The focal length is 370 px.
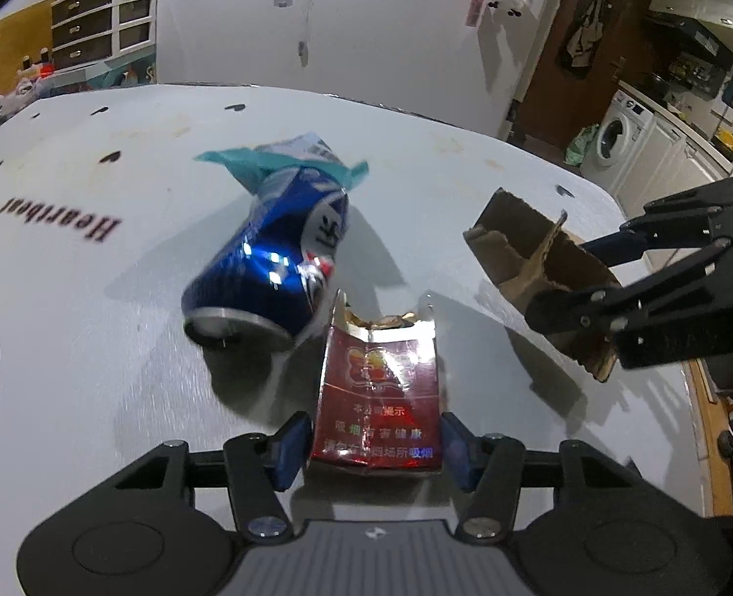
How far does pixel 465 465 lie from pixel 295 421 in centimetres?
6.2

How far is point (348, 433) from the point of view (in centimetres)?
13.1

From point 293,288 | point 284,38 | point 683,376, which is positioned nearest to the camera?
point 293,288

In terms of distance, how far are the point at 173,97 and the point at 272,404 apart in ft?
1.652

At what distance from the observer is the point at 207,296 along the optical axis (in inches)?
5.44

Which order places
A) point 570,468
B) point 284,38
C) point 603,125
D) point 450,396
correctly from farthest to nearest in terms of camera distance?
point 603,125, point 284,38, point 450,396, point 570,468

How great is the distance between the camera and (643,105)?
1601 mm

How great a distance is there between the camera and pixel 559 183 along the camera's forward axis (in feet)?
1.307

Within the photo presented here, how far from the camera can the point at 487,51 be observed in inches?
29.03

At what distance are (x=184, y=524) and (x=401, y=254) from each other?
221mm

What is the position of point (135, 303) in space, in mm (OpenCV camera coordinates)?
(-142, 0, 192)

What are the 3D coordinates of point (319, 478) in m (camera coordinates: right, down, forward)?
(-0.021, 0.079, 0.147)

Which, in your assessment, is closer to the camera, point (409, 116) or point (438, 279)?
point (438, 279)

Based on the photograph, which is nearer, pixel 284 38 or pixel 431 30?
pixel 431 30

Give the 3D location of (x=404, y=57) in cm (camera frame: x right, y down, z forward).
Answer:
(9.4, -63.9, 80.9)

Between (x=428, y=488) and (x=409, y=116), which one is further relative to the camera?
(x=409, y=116)

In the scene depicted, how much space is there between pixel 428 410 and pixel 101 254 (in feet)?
0.804

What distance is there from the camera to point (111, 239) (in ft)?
0.740

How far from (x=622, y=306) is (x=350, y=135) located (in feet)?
1.105

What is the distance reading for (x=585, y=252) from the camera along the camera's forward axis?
0.183 m

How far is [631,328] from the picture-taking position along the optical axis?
0.325 ft

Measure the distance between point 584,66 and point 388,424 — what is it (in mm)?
3131

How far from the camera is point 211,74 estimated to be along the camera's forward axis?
3.062 feet
